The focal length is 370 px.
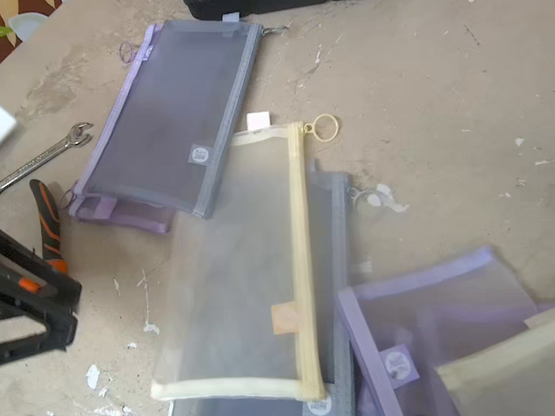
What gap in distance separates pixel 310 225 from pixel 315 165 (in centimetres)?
6.5

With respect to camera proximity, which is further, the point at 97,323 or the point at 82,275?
the point at 82,275

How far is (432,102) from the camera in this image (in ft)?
1.162

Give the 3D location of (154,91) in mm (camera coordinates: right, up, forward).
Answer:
(-133, 117, 386)

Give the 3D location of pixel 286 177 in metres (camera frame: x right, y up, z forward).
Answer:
(0.006, 0.023, 0.322)

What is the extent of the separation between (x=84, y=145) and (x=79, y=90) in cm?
9.1

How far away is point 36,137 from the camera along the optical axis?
413 mm

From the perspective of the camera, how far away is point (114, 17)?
1.643 feet

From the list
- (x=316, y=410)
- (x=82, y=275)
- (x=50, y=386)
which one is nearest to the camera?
(x=316, y=410)

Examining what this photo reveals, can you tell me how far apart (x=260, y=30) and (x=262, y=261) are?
24.5 cm

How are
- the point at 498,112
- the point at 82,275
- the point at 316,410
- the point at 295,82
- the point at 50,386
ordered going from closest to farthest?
the point at 316,410 < the point at 50,386 < the point at 82,275 < the point at 498,112 < the point at 295,82

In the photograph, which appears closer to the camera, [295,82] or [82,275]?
[82,275]

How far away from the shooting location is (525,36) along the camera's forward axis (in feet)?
1.229

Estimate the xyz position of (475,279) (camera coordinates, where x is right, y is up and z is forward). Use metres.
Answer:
(0.127, -0.045, 0.261)

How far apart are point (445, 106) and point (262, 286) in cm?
21.9

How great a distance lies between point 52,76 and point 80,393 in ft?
1.279

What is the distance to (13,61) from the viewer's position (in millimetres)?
495

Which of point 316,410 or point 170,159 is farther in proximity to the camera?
point 170,159

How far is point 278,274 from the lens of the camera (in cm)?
27.4

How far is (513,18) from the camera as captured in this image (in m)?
0.387

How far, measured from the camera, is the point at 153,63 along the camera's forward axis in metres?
0.411

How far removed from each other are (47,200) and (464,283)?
36.7 cm

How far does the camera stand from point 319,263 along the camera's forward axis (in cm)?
27.8
